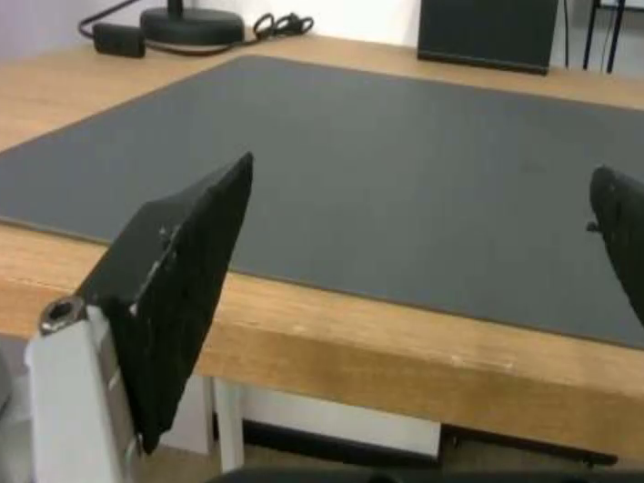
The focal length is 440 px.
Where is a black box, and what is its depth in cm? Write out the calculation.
Position in the image: (476, 22)
Edge pixels: (420, 15), (553, 32)
Apparent span = √((553 − 420)² + (32 − 15)²) = 134 px
Real span ≈ 19.9 cm
Depth = focal length × real span / apparent span = 440 × 19.9 / 134 = 65.3 cm
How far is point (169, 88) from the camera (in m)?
0.42
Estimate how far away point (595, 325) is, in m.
0.19
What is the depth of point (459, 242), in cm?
23.5
